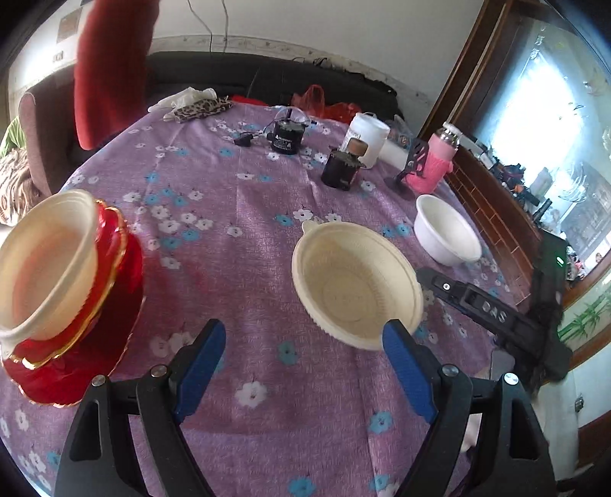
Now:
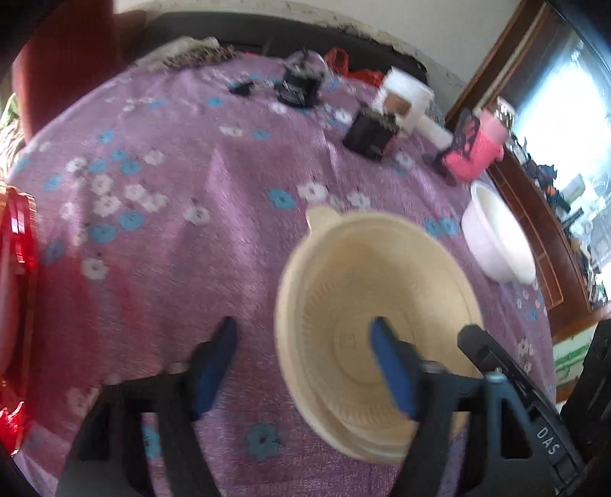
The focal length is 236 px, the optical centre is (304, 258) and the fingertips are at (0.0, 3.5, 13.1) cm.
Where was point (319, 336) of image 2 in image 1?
[314, 291]
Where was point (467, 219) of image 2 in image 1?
[417, 223]
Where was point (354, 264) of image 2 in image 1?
[330, 251]
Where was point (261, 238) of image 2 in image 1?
[275, 242]
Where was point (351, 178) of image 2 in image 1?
[328, 204]
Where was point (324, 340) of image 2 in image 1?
[318, 295]
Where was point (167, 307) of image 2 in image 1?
[225, 281]
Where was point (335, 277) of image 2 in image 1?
[320, 260]
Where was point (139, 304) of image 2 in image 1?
[206, 280]
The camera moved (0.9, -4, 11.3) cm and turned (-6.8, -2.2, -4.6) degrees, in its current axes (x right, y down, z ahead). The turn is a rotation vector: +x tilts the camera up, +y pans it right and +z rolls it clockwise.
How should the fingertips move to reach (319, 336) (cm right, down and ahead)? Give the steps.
Same point in image 1: (314, 291)
Lens distortion: small
Without the rotation = (314, 291) rotated by (6.8, 2.2, 4.6) degrees = (321, 264)
Parallax in y = 264 − 336 = -72 px
Pixels from centre = 264 − 258 = 6 px
Depth = (focal length × move down − pixels from centre × move ahead) / parallax = (236 × (-4) − 6 × 11.3) / (-72) = (-944 − 67.8) / (-72) = -1011.8 / (-72) = 14.1 cm
Right of the camera ≈ 0.9 cm
Down from the camera ≈ 4.8 cm
From the fingertips = (right, down, depth) − fingertips = (0.9, 4.8, 14.1) − (0.0, 3.5, 13.1) = (0.9, 1.3, 1.0) cm
Between the fingers? maybe
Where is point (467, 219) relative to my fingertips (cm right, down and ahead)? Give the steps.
Same point in image 1: (417, 223)
Lens distortion: too large to triangulate
Estimated depth ≈ 23.8 cm
Right of the camera ≈ 20.2 cm
Down from the camera ≈ -4.8 cm
From the fingertips = (right, down, depth) − fingertips = (20.2, -4.8, 23.8) − (0.0, 3.5, 13.1) = (20.2, -8.3, 10.7) cm
Between the fingers? no
